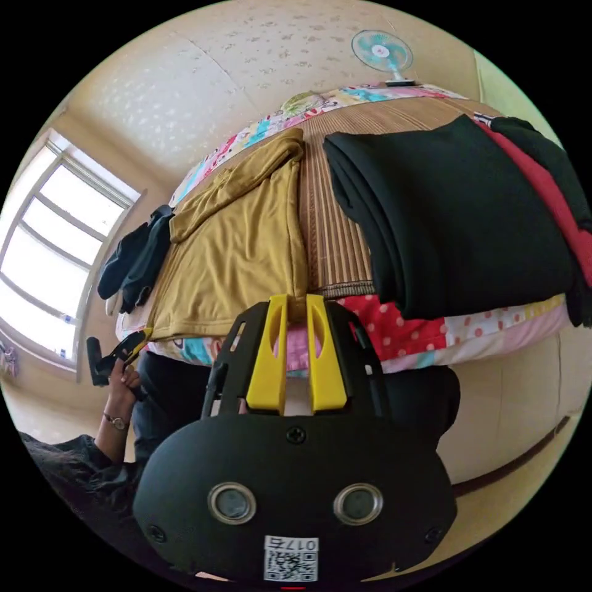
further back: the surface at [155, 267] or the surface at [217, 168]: The surface at [217, 168].
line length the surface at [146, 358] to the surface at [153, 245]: 44.8 cm.
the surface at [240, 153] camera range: 68.7 cm.
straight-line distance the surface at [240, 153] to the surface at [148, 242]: 64.7 cm.
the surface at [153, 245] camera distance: 55.1 cm.
